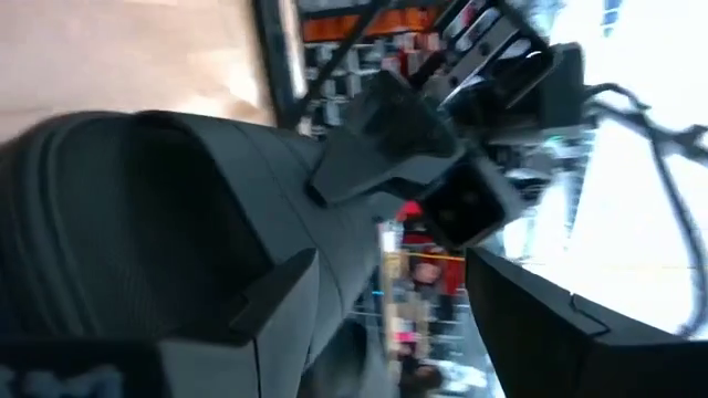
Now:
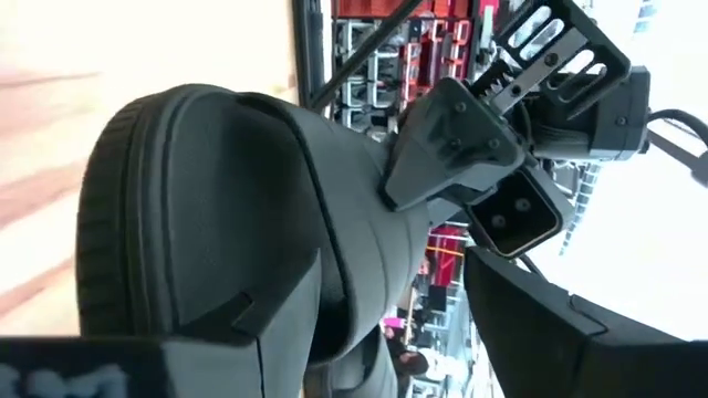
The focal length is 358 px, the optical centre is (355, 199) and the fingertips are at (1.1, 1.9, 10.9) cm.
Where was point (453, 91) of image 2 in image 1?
[388, 82]
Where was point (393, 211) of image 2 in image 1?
[325, 208]
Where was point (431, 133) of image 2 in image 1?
[368, 125]
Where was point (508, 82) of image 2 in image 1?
[445, 73]
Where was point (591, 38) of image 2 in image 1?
[520, 25]
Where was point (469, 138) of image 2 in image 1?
[407, 130]
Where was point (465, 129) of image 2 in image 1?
[403, 121]
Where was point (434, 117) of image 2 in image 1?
[371, 109]
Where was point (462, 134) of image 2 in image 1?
[401, 126]
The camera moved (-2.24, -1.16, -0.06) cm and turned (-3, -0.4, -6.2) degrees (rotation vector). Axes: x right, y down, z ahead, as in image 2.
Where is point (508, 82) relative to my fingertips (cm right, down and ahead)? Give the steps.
Match in image 1: (445, 73)
Lens distortion: small
Without the rotation = (445, 73) rotated by (3, 0.4, 6.2) degrees = (464, 62)
Shift in x = 464 − 508 = -44 px
Pixels from centre = 464 − 355 = 109 px
Depth = (focal length × move right − pixels from centre × move ahead) ÷ shift = (358 × (-2.24) − 109 × (-0.06)) ÷ (-44) = (-801.92 − (-6.54)) ÷ (-44) = -795.38 ÷ (-44) = 18.1 cm
Right of the camera = (x − centre x) × depth ÷ focal length = (508 − 355) × 18.1 ÷ 358 = 7.7 cm
Down from the camera = (y − centre y) × depth ÷ focal length = (82 − 199) × 18.1 ÷ 358 = -5.9 cm
Offset = (right, down, depth) − fingertips = (7.7, -5.9, 18.1) − (1.1, 1.9, 10.9) = (6.6, -7.8, 7.2) cm
If I closed now, would that point be between the fingertips? no
